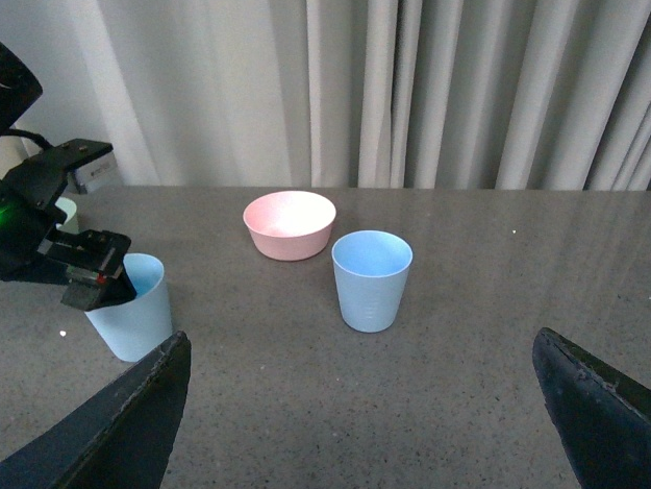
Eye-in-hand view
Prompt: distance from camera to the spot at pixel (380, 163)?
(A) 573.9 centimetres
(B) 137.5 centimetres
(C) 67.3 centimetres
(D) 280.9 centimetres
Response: (C) 67.3 centimetres

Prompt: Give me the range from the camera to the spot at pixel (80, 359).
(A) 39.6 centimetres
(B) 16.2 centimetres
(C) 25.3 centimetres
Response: (A) 39.6 centimetres

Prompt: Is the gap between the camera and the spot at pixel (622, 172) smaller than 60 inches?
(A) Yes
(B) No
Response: (A) Yes

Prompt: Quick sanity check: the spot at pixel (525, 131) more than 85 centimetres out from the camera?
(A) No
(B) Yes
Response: (A) No

